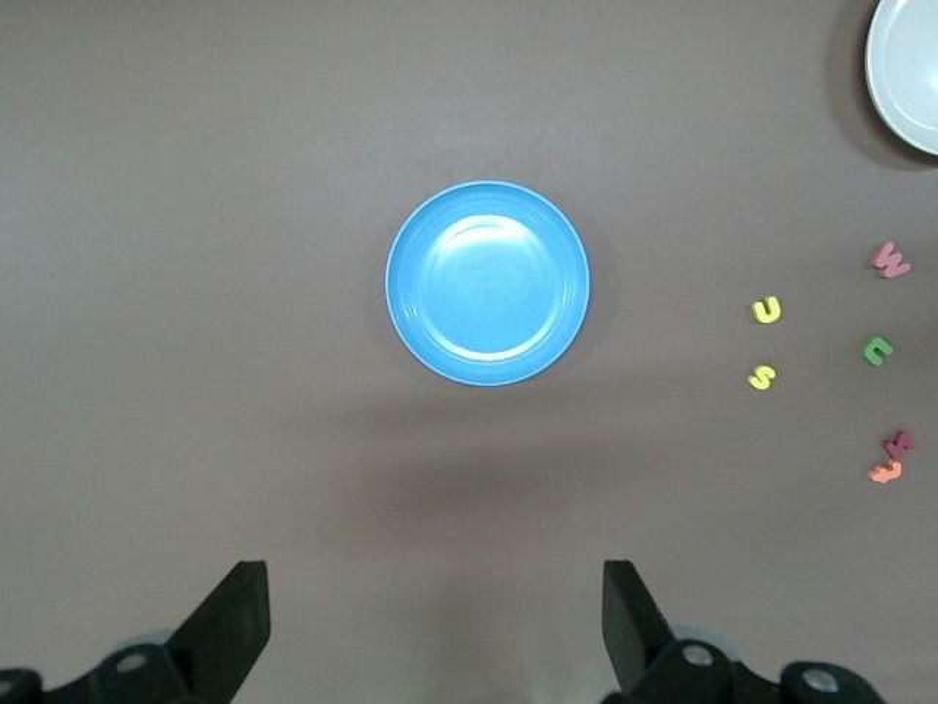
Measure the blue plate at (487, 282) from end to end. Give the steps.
True size ~ 19.6 cm
Edges: (487, 182), (487, 385)
Size in pixels = 385 - 182 = 203 px
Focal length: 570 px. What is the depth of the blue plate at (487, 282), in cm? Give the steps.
Depth = focal length * true size / size in pixels = 570 * 19.6 / 203 = 55.0 cm
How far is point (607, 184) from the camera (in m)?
0.555
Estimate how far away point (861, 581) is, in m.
0.619
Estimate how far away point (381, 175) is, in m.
0.558
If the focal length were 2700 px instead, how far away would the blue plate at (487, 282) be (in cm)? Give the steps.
Depth = focal length * true size / size in pixels = 2700 * 19.6 / 203 = 260.7 cm
